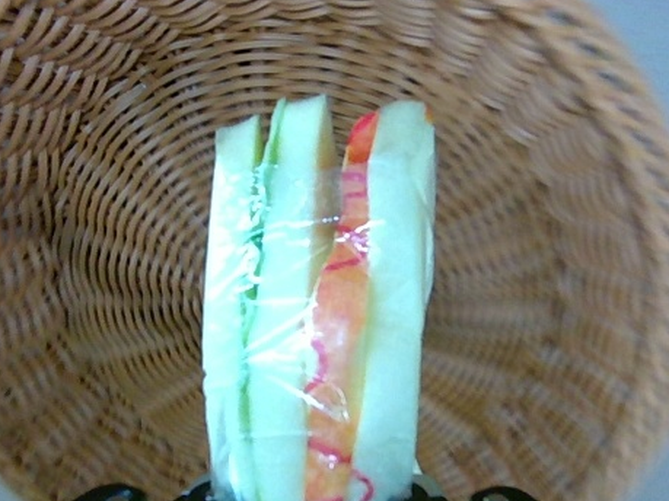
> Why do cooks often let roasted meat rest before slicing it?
Resting helps the meat keep more of its juices when it is cut.
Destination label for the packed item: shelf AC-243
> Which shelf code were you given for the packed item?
Shelf AC-243
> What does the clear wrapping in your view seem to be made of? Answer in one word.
Plastic
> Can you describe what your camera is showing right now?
I'm looking down into a round, brown woven basket. In front of it is a sandwich in clear wrapping, with pale bread, a thin green layer and an orange-red filling. Some dark tips, probably from my gripper, show along the bottom edge.
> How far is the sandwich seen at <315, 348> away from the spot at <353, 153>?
Just about 4.2 cm.
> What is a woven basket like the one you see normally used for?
Holding or carrying things
